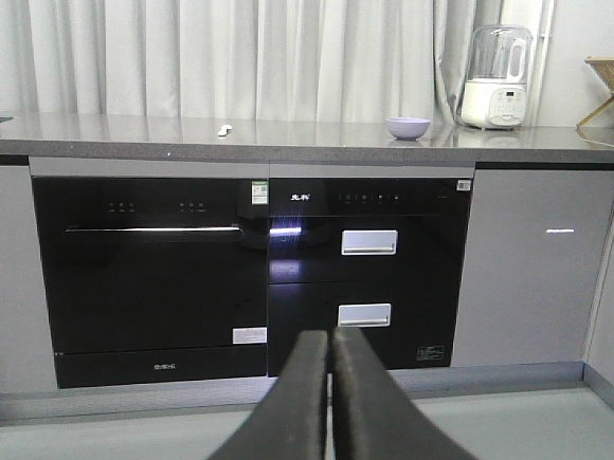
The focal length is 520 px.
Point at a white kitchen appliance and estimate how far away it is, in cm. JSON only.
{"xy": [494, 92], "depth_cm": 186.1}
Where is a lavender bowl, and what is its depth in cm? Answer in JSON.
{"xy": [403, 127], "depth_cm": 153.2}
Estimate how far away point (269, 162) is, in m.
1.399
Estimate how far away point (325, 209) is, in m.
1.468
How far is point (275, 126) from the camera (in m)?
1.774
